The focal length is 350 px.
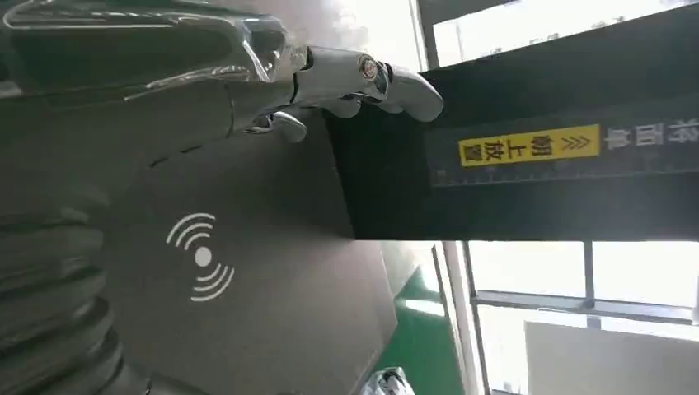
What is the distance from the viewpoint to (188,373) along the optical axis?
0.664ft

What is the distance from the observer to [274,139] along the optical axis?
285mm

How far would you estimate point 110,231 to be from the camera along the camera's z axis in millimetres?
173

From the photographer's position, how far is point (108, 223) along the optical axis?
17.3 centimetres
